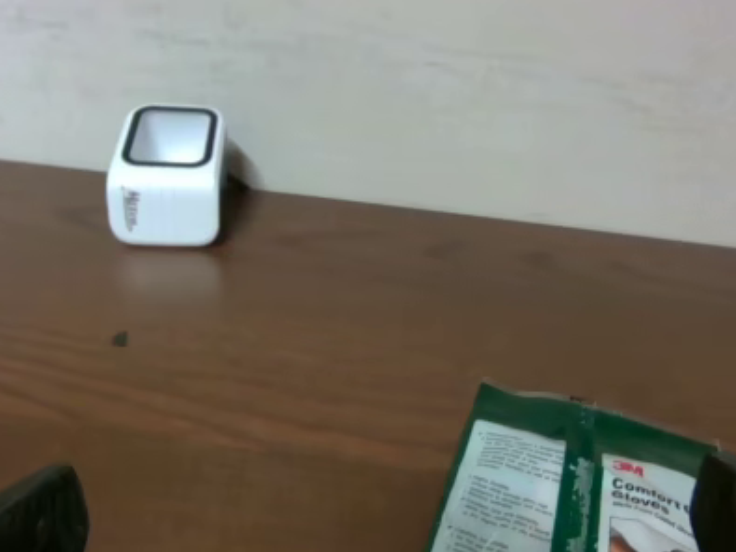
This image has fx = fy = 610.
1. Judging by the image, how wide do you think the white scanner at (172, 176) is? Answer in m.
0.087 m
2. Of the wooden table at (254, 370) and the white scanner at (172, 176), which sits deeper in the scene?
the white scanner
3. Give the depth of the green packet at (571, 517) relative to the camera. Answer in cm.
28.2 cm
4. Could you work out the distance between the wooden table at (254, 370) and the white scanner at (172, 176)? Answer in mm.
186 mm
